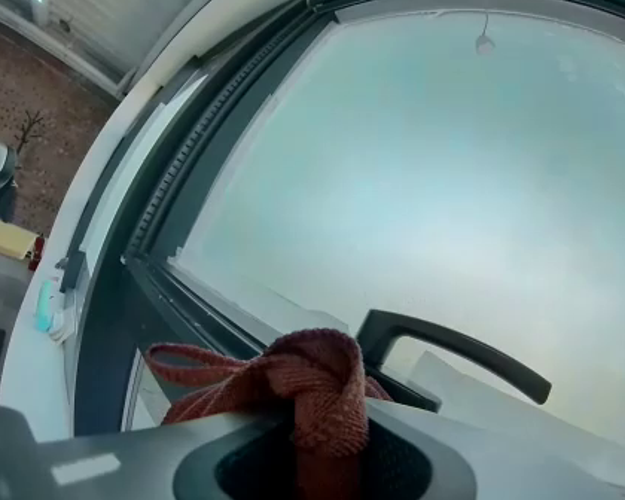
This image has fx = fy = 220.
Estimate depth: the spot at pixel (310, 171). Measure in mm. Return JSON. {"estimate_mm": 299}
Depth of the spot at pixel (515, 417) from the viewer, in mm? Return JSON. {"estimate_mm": 97}
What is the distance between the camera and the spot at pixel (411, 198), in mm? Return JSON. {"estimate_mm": 212}
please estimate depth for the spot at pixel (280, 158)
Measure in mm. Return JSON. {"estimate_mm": 347}
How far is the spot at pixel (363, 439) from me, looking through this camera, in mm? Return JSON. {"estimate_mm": 64}
